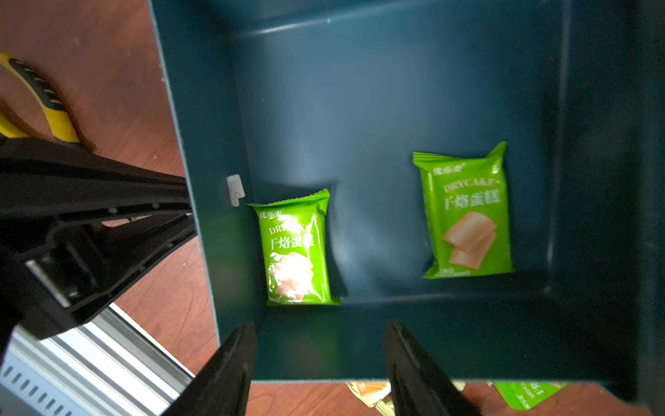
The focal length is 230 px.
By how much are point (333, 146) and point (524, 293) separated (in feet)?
0.621

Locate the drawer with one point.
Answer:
(207, 144)

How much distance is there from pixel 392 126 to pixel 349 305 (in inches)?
5.50

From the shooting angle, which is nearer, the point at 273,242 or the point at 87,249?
the point at 87,249

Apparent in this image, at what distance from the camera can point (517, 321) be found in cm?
16.5

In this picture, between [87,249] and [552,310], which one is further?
[552,310]

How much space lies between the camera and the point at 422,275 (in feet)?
0.633

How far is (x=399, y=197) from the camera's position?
18.2cm

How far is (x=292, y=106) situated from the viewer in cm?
17.7

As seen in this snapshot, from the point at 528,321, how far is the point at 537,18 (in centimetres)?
19.2

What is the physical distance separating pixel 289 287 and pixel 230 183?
8.9cm

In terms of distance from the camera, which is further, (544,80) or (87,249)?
(544,80)

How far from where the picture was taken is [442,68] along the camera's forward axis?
6.49 inches

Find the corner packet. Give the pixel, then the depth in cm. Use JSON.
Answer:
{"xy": [296, 248], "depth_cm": 18.1}

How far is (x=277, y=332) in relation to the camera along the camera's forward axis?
17.7 cm

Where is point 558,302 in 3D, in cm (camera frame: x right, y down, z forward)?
(17.8, 6.8, 17.5)

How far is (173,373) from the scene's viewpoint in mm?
263

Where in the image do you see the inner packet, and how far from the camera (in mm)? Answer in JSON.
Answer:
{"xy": [467, 213], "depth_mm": 167}

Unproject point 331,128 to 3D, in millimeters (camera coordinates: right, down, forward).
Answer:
(7, -55, 178)

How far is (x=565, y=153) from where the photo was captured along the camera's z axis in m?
0.160
